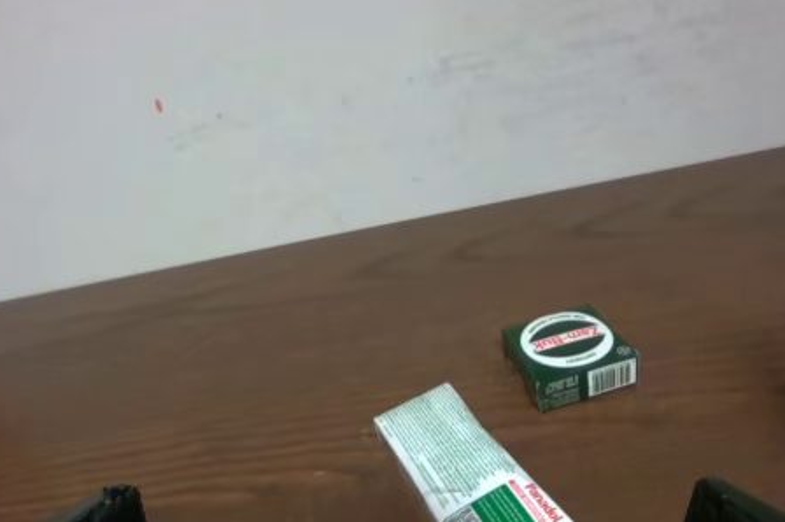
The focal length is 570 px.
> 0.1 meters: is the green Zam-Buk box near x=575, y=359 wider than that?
no
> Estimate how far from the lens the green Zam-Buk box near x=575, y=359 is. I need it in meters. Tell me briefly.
Along the camera's viewing axis, the green Zam-Buk box near x=575, y=359 is 0.335 meters out.
